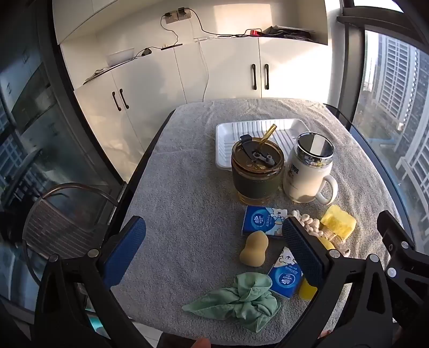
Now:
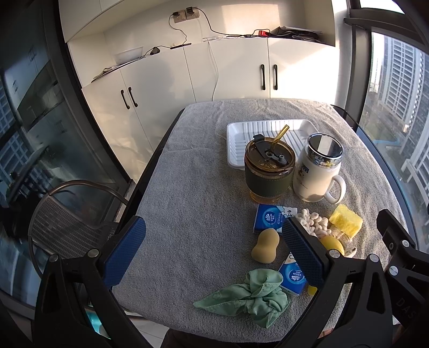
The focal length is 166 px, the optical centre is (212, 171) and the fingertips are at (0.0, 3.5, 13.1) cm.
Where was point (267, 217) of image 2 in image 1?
[256, 219]
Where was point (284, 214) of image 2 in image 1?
[273, 216]
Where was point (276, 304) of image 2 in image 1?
[265, 309]
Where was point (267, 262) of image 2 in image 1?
[256, 265]
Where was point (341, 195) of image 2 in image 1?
[333, 196]
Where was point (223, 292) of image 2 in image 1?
[211, 295]
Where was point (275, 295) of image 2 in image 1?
[264, 299]
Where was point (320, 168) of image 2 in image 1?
[310, 168]
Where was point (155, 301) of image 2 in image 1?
[145, 304]
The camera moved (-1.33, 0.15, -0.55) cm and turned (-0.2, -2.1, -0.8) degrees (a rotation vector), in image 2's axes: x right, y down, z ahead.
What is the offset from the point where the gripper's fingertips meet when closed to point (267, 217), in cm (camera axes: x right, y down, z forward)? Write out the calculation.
Match in image 1: (256, 219)
Lens distortion: small
Without the rotation = (256, 219) rotated by (0.2, 2.1, 0.8) degrees = (262, 220)
Parallax in x = 262 - 267 = -5 px, too small to triangulate
Depth by eye ≈ 26.7 cm
Right of the camera ≈ 9.5 cm
Down from the camera ≈ 7.9 cm
Offset = (right, down, depth) - fingertips = (9.5, 7.9, 26.7) - (0.0, 3.5, 13.1) = (9.5, 4.4, 13.6) cm
Between the fingers? no
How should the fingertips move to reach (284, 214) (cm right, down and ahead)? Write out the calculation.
Match in image 1: (273, 216)
Lens distortion: small
Without the rotation = (273, 216) rotated by (0.2, 2.1, 0.8) degrees = (279, 217)
Parallax in x = 279 - 284 = -5 px, too small to triangulate
Depth by eye ≈ 26.2 cm
Right of the camera ≈ 12.4 cm
Down from the camera ≈ 7.5 cm
Offset = (right, down, depth) - fingertips = (12.4, 7.5, 26.2) - (0.0, 3.5, 13.1) = (12.4, 4.0, 13.1) cm
Between the fingers? no
